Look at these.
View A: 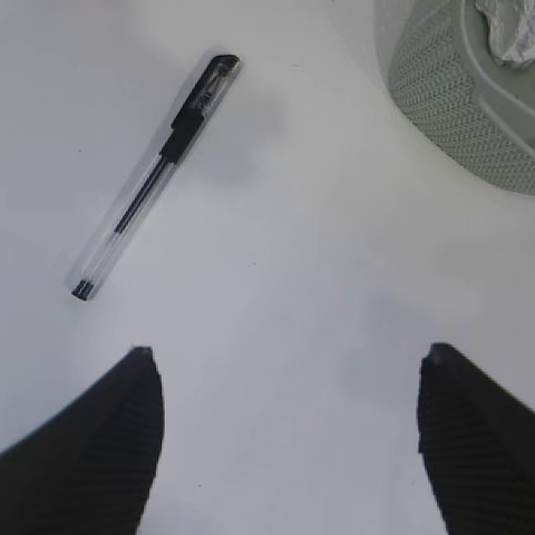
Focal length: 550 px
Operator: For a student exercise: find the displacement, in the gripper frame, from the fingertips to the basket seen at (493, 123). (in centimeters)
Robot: 10.3 cm to the right, 1.7 cm up and 16.7 cm forward, gripper frame.
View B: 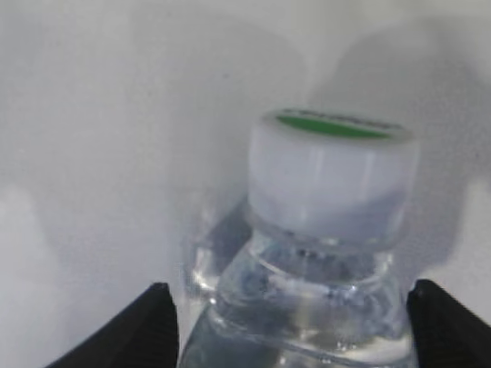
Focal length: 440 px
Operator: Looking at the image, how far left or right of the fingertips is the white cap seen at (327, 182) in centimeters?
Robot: 0.9 cm to the right, approximately.
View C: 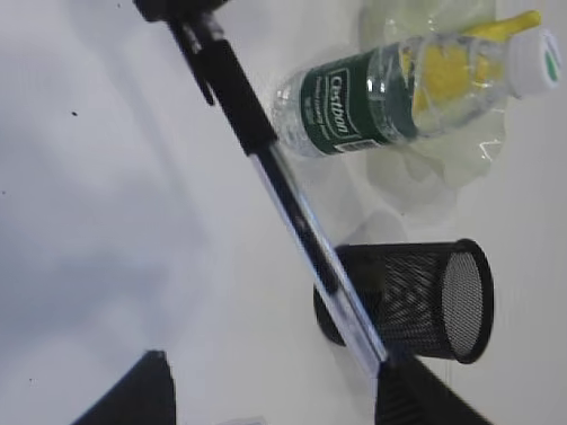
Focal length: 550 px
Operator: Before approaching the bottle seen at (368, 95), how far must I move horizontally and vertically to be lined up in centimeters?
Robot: About 6.2 cm to the right and 1.9 cm up.
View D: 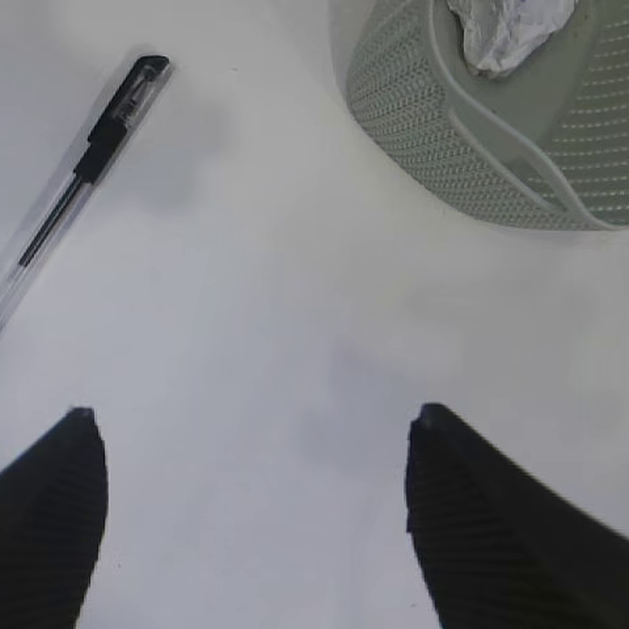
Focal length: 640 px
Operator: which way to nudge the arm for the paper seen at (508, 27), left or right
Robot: I'm going with right.
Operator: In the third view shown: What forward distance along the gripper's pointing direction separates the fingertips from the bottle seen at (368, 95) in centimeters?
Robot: 24.7 cm or so.
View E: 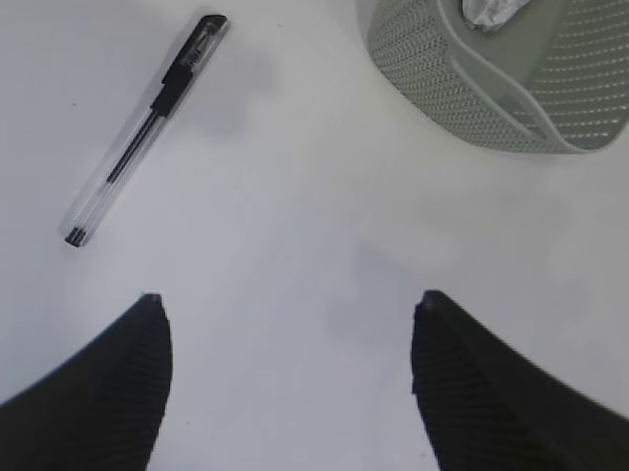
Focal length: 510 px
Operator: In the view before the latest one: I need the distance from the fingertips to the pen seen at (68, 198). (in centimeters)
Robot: Approximately 19.2 cm.
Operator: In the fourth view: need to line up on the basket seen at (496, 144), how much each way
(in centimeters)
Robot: Translate 10.1 cm to the right and 1.8 cm up.
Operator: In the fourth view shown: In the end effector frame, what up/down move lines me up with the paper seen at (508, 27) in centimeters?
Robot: Shift 5.7 cm up to line up.
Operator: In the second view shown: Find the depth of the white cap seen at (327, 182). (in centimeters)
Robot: 10.3 cm, roughly.
